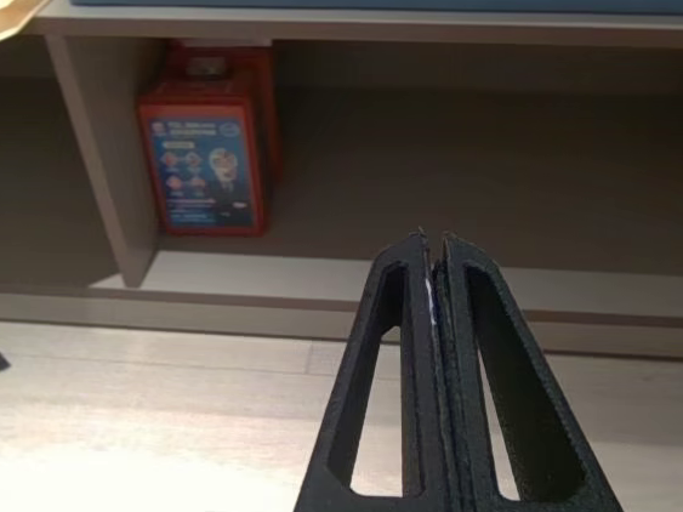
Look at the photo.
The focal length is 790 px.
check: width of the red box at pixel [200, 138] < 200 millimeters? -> yes
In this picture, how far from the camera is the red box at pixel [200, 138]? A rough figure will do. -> 0.94 meters
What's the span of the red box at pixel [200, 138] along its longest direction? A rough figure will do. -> 0.20 meters
